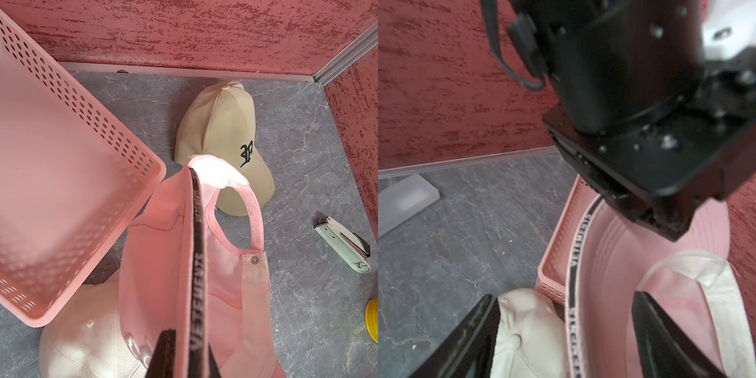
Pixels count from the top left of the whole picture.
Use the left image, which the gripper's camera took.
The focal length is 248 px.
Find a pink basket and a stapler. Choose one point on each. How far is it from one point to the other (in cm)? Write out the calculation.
Pink basket: pixel (77, 97), depth ≈ 37.4 cm
Stapler: pixel (342, 244), depth ≈ 56.6 cm
Difference in the image plane ≈ 57.9 cm
Depth difference = 56.6 − 37.4 = 19.2 cm
Total distance = √(difference in the image plane² + depth difference²) = √(57.9² + 19.2²) = 61.0 cm
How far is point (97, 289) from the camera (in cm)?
33.8
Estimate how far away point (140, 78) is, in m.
0.494
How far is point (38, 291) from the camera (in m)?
0.344
